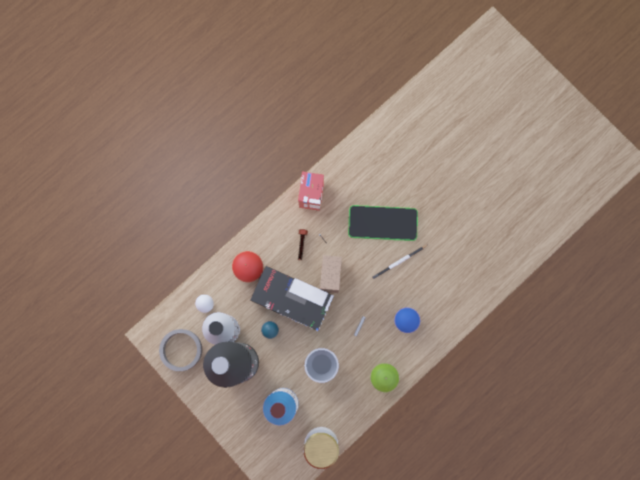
Input: I'm trying to tell which is farther from the camera, the ball seen at (407,320) or the bottle seen at (230,364).
Output: the ball
Input: Of the point at (10,332) and the point at (214,364), which one is farther from the camera?
Output: the point at (10,332)
Input: the point at (318,325) vs the point at (225,376), which is further away
Output: the point at (318,325)
Input: Tell me if the point at (561,32) is beyond 140 centimetres from the camera.
Output: yes
Input: Give me the depth of the point at (298,428). Measure in centimeters. A rough figure will do.
Output: about 161 centimetres
Input: Give the depth of the point at (229,317) relative to the camera. Measure in centimeters. A rough figure will do.
Output: about 155 centimetres
